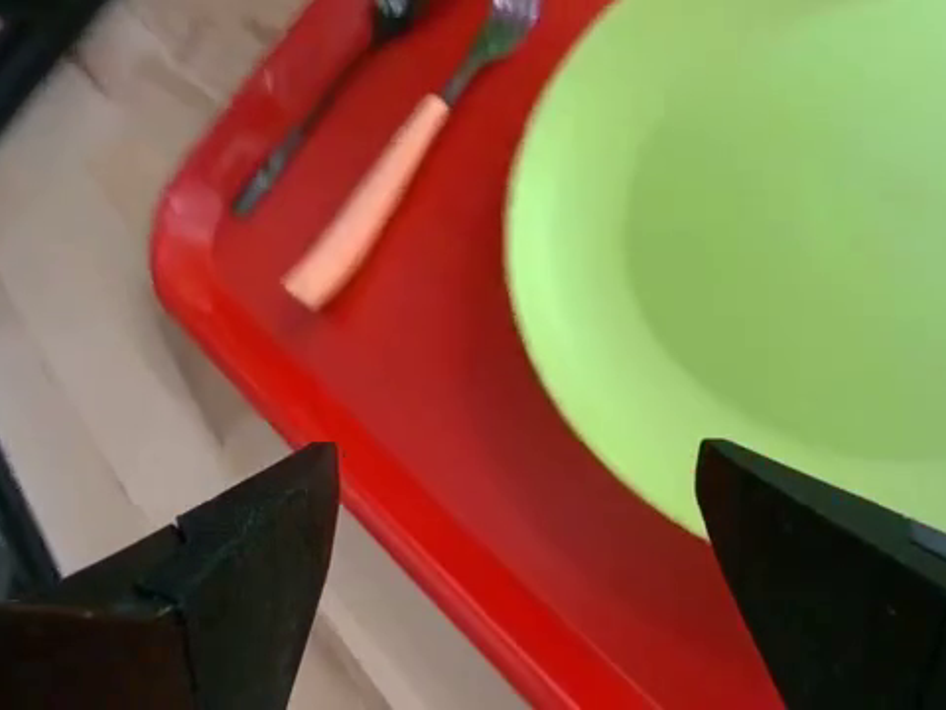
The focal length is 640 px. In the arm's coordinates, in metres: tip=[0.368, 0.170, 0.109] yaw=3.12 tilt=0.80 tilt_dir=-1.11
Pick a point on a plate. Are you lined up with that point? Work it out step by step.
Plate: at (846, 217)
Spot straight below the gripper: (651, 520)
Error right in the image ≈ 0.072 m
Error up in the image ≈ 0.095 m
Image right, in the arm's axes = (cos(yaw), sin(yaw)) = (cos(3.12), sin(3.12)) = (-1.000, 0.022)
Image up, in the arm's axes = (-sin(yaw), cos(yaw)) = (-0.022, -1.000)
Move = error right * image right + error up * image up = 0.072 * (-1.000, 0.022) + 0.095 * (-0.022, -1.000) = (-0.074, -0.093) m
Goal = tip + move = (0.368, 0.170) + (-0.074, -0.093) = (0.294, 0.077) m
Distance to move = sqrt((-0.074)^2 + (-0.093)^2) = 0.119 m
Lined up (within 0.02 m)? 0.119 >= 0.02, so no
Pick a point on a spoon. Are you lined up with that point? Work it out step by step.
Spoon: at (274, 166)
Spot straight below the gripper: (651, 520)
Error right in the image ≈ -0.175 m
Error up in the image ≈ 0.185 m
Image right, in the arm's axes = (cos(yaw), sin(yaw)) = (cos(3.12), sin(3.12)) = (-1.000, 0.022)
Image up, in the arm's axes = (-sin(yaw), cos(yaw)) = (-0.022, -1.000)
Move = error right * image right + error up * image up = -0.175 * (-1.000, 0.022) + 0.185 * (-0.022, -1.000) = (0.171, -0.189) m
Goal = tip + move = (0.368, 0.170) + (0.171, -0.189) = (0.539, -0.019) m
Distance to move = sqrt(0.171^2 + (-0.189)^2) = 0.255 m
Lined up (within 0.02 m)? 0.255 >= 0.02, so no
